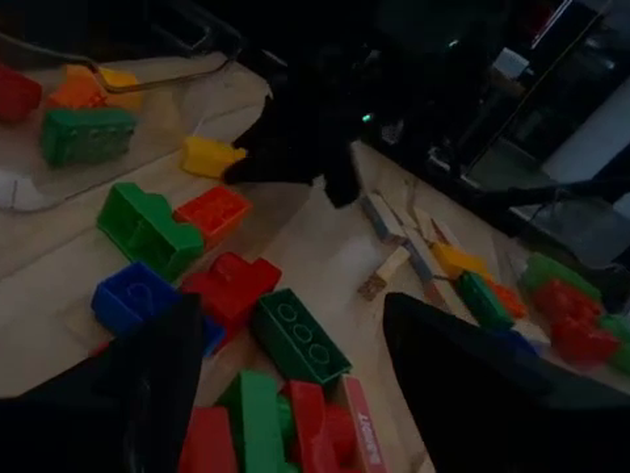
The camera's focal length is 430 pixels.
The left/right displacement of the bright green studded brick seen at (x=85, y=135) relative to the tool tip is 0.14 m left.
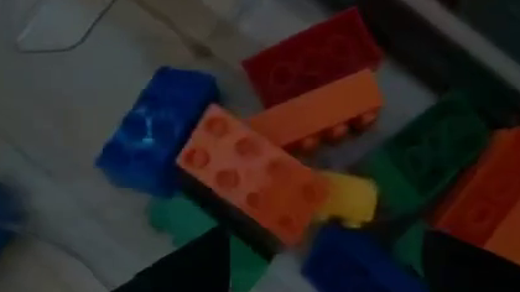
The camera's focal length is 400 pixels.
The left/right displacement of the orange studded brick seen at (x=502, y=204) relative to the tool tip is 0.08 m right.
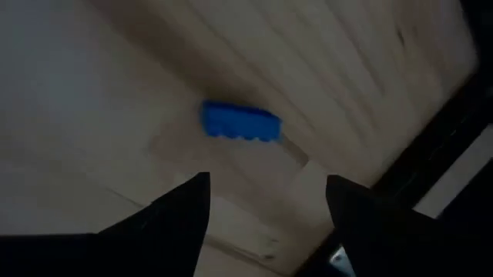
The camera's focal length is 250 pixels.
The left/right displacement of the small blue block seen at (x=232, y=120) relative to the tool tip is 0.02 m left.
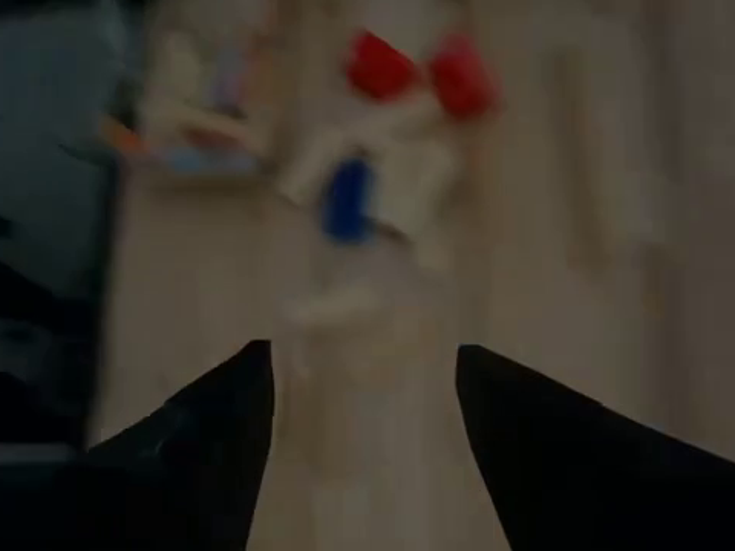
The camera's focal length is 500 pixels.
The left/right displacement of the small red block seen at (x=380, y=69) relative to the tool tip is 0.04 m right.
